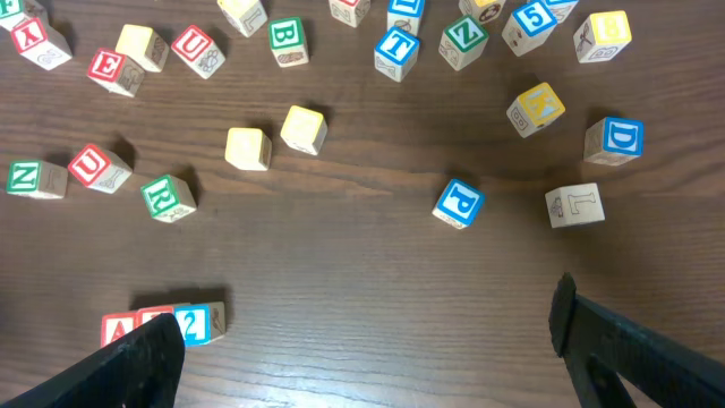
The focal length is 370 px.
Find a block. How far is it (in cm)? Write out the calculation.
Pixel: (574, 207)
Opposite edges: (571, 186), (578, 223)
Size in the image = sqrt((578 - 571)**2 + (223 - 186)**2) = 38 px
True size ~ 3.0 cm
Distance from the camera = focal length * true size / size in the image = 370 * 3.0 / 38 = 29.2 cm
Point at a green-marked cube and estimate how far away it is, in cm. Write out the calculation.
Pixel: (167, 193)
Opposite edges: (158, 179), (178, 219)
Size in the image = sqrt((178 - 158)**2 + (219 - 179)**2) = 45 px
True size ~ 3.8 cm
Distance from the camera = focal length * true size / size in the image = 370 * 3.8 / 45 = 31.2 cm
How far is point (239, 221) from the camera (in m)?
0.335
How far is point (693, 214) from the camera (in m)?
0.314
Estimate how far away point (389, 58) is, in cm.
32.3
